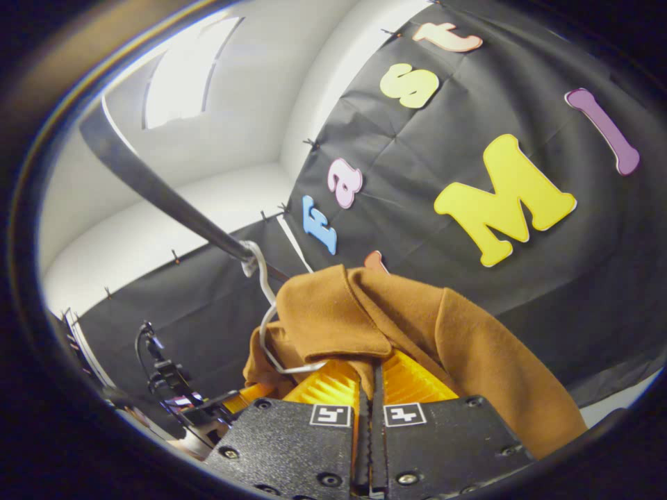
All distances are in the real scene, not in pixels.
How far is the spot at pixel (190,195) away from the spot at pixel (523,235)? Tell me briefly. Answer: roughly 2.65 meters
How far is the spot at pixel (438,217) away from the spot at pixel (272,178)? Tell me briefly. Answer: roughly 2.15 meters
How far is the spot at pixel (399,232) away from the spot at pixel (274,261)? Tell me briefly. Answer: roughly 0.80 meters
